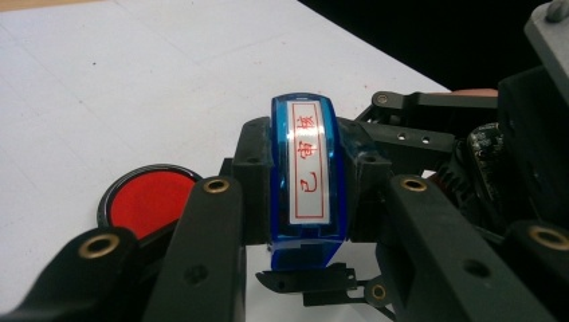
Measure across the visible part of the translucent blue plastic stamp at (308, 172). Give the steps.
True span ≈ 6.5 cm
Endpoints: (308, 94), (308, 267)
Span in the image = 267 - 94 = 173 px
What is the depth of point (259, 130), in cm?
10.2
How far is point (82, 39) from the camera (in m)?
0.289
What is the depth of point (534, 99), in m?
0.088
